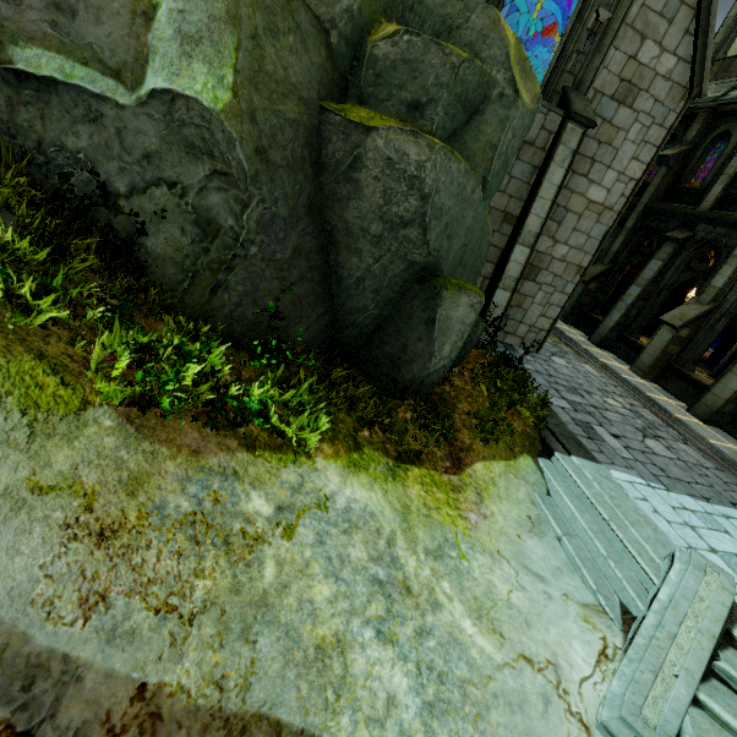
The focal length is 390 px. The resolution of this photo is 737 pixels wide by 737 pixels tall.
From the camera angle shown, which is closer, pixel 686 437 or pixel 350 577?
pixel 350 577

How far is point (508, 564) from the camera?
17.7 ft

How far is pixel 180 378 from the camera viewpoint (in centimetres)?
440

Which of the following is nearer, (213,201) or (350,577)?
(350,577)

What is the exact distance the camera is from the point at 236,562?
366cm

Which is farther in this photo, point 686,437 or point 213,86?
point 686,437

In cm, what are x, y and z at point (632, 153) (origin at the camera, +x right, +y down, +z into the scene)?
(694, -565, 1031)

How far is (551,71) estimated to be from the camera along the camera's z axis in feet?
30.8

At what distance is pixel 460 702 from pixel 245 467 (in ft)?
10.4

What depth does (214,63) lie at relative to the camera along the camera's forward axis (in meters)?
4.64

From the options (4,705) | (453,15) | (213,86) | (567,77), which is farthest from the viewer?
(567,77)

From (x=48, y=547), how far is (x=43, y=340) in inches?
75.0

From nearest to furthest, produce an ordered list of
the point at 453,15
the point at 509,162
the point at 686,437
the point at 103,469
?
the point at 103,469 < the point at 453,15 < the point at 509,162 < the point at 686,437

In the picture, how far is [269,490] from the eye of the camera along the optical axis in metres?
4.37

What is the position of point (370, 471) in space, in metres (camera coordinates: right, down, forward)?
(0.03, 1.47, 5.53)

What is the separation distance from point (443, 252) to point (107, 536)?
6048 millimetres

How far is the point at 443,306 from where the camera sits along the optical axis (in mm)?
6563

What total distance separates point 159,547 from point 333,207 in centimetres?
508

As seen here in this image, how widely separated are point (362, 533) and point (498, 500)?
2.75m

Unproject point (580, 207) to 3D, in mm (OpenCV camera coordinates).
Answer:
(5882, -4454, 10850)

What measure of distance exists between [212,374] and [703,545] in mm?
7827

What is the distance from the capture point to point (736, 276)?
473 inches

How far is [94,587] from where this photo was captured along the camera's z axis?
114 inches
